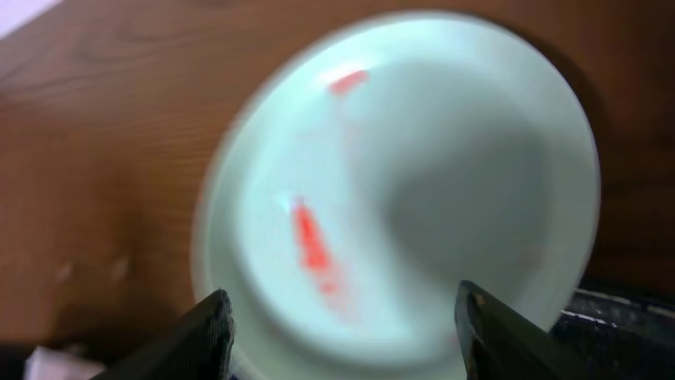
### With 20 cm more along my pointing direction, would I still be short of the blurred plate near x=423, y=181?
No

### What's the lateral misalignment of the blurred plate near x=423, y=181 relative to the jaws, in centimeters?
4.2 cm to the right, roughly.

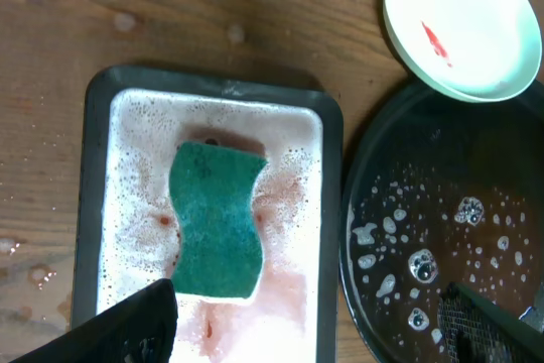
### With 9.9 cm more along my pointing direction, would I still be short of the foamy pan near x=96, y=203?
Yes

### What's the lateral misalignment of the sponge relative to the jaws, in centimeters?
6.9 cm to the left, roughly.

